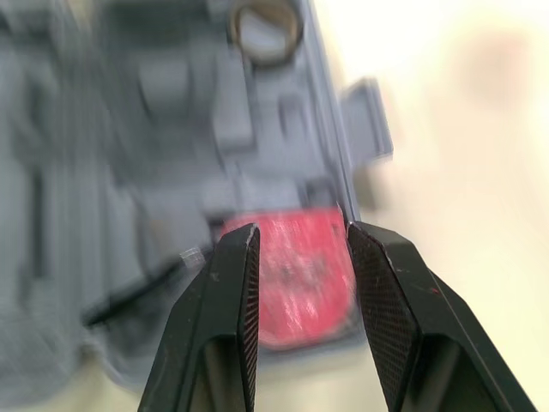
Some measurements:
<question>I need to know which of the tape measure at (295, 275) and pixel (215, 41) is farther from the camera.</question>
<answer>Pixel (215, 41)</answer>
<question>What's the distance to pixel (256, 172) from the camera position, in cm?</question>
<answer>~17.0 centimeters</answer>
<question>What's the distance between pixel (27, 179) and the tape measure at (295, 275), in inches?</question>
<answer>~5.3 inches</answer>
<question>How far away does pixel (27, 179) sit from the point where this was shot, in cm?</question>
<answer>~15.8 centimeters</answer>
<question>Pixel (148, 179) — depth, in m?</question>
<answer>~0.166 meters</answer>
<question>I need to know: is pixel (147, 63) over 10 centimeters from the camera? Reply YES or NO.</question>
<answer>YES</answer>
